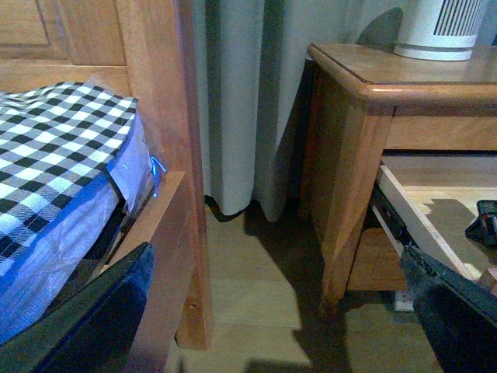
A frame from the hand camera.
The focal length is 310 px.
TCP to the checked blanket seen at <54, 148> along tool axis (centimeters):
14.6
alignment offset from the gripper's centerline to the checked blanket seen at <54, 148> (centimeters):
15.9 to the left, 2.2 down
